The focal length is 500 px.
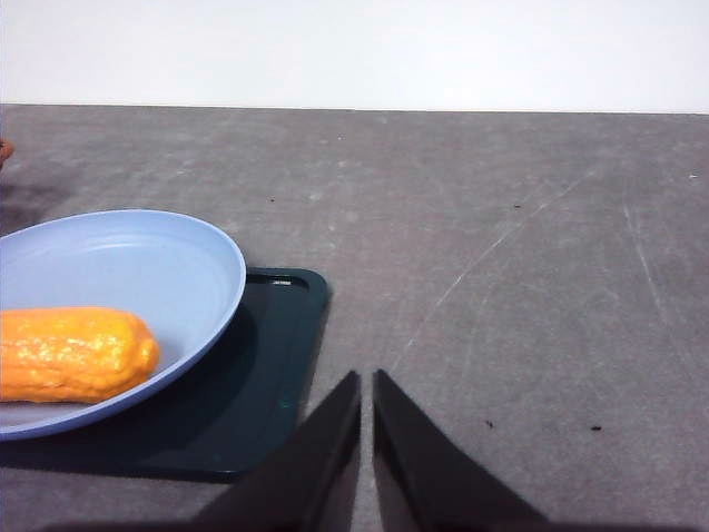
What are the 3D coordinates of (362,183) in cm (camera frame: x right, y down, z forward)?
(0.8, -8.5, 51.0)

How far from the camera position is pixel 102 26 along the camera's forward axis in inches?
27.22

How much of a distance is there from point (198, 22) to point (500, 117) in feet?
1.401

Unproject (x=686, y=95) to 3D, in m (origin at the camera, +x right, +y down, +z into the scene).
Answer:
(0.444, -0.229, 0.664)

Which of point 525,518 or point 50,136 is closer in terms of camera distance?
point 525,518

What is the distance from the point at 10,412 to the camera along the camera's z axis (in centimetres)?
25.9

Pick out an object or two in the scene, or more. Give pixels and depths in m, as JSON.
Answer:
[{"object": "black tray", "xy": [261, 378], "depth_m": 0.282}, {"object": "orange-yellow corn", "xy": [72, 353], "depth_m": 0.246}, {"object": "light-blue plate", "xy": [167, 260], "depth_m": 0.370}]

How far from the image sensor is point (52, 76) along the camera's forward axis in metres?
0.739

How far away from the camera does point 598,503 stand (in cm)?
22.1

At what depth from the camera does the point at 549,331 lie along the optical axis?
1.040 ft

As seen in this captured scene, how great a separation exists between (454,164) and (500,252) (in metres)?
0.185

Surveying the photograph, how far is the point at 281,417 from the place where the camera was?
25.5cm

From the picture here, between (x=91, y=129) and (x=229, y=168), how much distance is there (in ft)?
0.796

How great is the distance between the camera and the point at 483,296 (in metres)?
0.349

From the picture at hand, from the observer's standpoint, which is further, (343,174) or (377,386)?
(343,174)

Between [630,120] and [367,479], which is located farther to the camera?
[630,120]

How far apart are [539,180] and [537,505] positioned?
0.364 m

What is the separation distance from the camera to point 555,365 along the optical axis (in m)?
0.292
